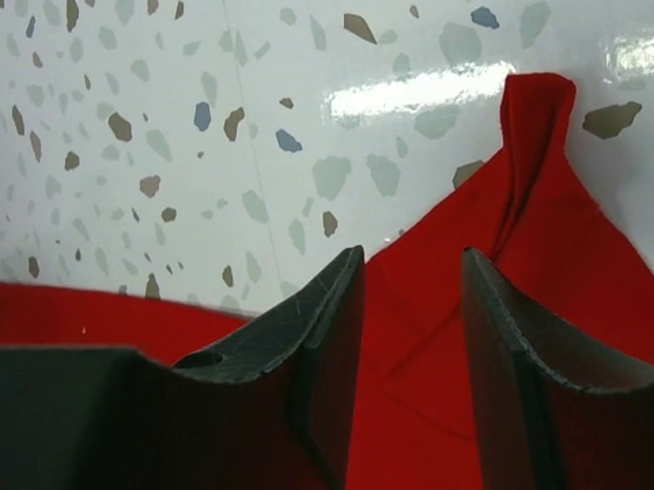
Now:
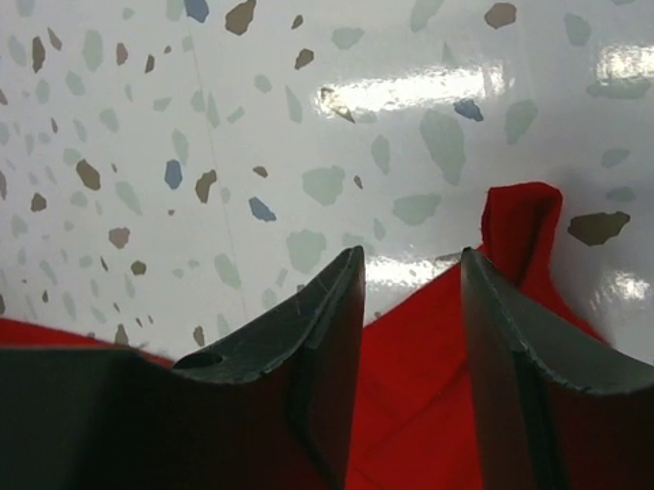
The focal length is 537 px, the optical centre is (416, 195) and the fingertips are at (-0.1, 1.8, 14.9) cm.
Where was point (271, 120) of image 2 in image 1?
[296, 51]
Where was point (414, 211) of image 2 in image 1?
[435, 125]
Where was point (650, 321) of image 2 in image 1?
out of view
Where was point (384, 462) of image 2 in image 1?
[411, 380]
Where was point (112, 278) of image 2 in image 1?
[143, 228]
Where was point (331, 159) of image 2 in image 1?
[354, 83]
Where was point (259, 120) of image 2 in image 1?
[285, 52]
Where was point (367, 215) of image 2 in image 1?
[390, 134]
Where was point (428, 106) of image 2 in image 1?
[447, 19]
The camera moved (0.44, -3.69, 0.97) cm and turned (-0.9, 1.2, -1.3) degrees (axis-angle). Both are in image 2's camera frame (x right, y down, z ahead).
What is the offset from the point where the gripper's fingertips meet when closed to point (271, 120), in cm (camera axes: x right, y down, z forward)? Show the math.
In image 1: (296, 51)
Lens distortion: small
With the camera's turn undone = (296, 51) rotated by (0.9, -1.2, 1.3) degrees = (287, 38)
Disparity in y = 38 - 120 = -82 px
Pixels from centre = 38 - 195 = -157 px
Depth = (focal length · move down - pixels from centre · move ahead) / disparity = (537 · (-3.69) - (-157) · 0.97) / (-82) = (-1981.53 - (-152.29)) / (-82) = -1829.24 / (-82) = 22.3 cm
Right of the camera = (x - centre x) · depth / focal length = (271 - 416) · 22.3 / 537 = -6.0 cm
Down from the camera = (y - centre y) · depth / focal length = (120 - 195) · 22.3 / 537 = -3.1 cm
From the fingertips = (right, down, depth) - fingertips = (-6.0, -3.1, 22.3) - (-0.1, 1.8, 14.9) = (-5.9, -4.9, 7.4) cm
Between the fingers? no
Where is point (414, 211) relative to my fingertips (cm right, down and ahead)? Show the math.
In image 1: (435, 125)
Lens distortion: small
With the camera's turn undone = (435, 125) rotated by (0.9, -1.2, 1.3) degrees = (425, 117)
Disparity in y = 117 - 211 = -94 px
Pixels from centre = 117 - 195 = -78 px
Depth = (focal length · move down - pixels from centre · move ahead) / disparity = (537 · (-3.69) - (-78) · 0.97) / (-94) = (-1981.53 - (-75.66)) / (-94) = -1905.87 / (-94) = 20.3 cm
Right of the camera = (x - centre x) · depth / focal length = (414 - 416) · 20.3 / 537 = -0.1 cm
Down from the camera = (y - centre y) · depth / focal length = (211 - 195) · 20.3 / 537 = 0.6 cm
From the fingertips = (right, down, depth) - fingertips = (-0.1, 0.6, 20.3) - (-0.1, 1.8, 14.9) = (0.0, -1.2, 5.4) cm
Between the fingers? no
